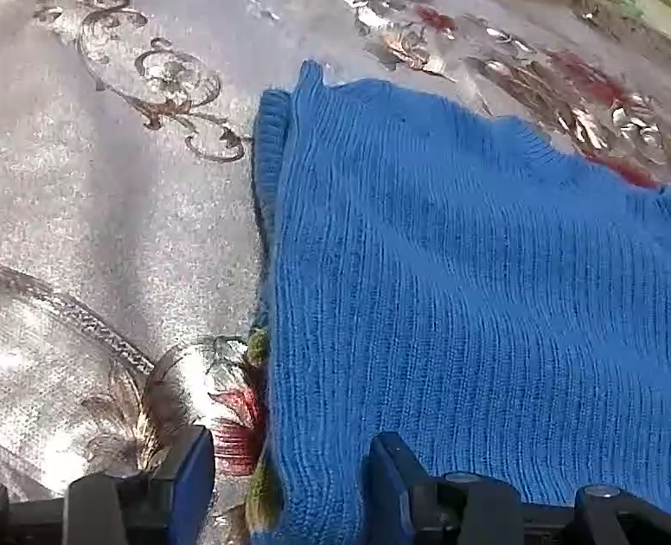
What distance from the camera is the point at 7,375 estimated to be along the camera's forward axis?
143 mm

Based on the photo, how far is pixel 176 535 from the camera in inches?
3.72

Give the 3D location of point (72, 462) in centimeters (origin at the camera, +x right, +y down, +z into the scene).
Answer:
(-6.1, 4.4, 13.7)

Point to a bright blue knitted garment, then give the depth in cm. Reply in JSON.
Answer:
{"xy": [532, 301], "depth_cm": 22.5}

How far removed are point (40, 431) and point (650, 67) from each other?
741 mm

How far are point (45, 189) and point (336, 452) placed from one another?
12.2 centimetres

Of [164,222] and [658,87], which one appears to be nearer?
[164,222]

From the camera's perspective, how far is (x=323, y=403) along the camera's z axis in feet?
0.518

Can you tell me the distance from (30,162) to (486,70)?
315 mm

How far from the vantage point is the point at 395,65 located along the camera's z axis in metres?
0.361

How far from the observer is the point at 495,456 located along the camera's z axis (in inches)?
6.80

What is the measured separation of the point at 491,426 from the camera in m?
0.178

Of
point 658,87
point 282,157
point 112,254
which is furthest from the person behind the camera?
point 658,87

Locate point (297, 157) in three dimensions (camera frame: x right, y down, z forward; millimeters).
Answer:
(-13, -40, 224)

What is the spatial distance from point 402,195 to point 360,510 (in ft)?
0.421

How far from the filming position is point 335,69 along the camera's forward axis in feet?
1.064

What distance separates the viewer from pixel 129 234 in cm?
19.3

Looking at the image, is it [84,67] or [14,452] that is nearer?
[14,452]

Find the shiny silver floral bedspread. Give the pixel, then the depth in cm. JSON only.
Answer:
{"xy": [13, 180], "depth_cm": 18.6}
